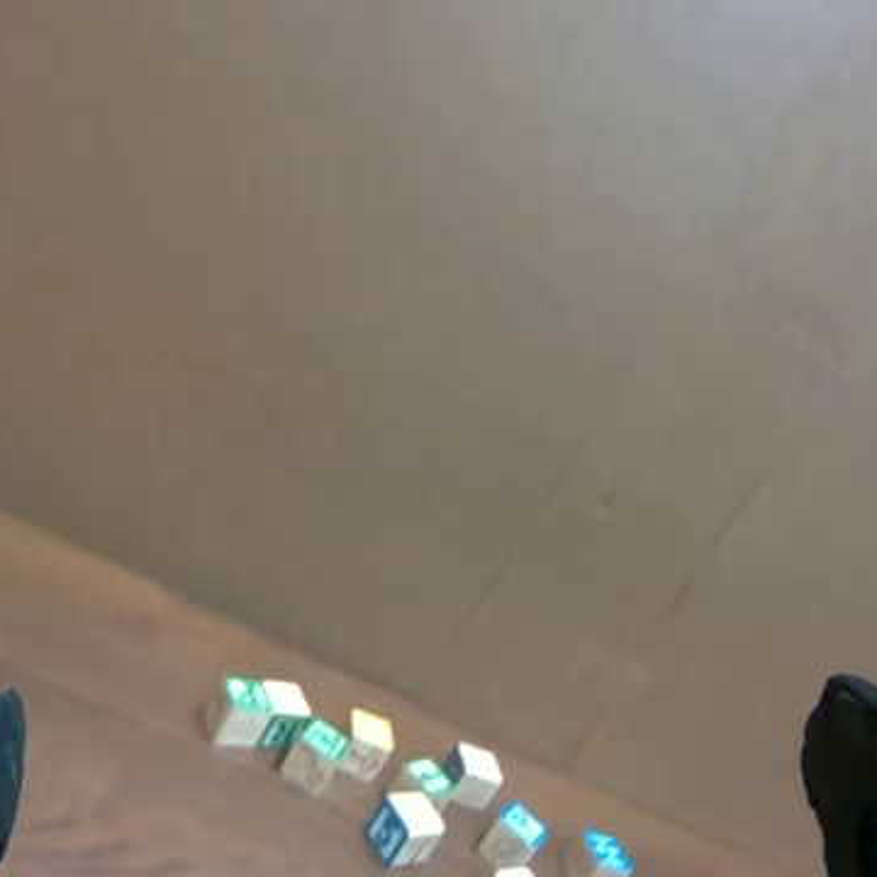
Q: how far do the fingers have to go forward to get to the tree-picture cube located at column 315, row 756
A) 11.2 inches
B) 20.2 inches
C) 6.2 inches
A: A
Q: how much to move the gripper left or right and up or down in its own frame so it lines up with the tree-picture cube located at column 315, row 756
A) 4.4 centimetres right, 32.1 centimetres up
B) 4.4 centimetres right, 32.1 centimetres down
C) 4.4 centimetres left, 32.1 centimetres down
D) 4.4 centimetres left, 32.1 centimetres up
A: C
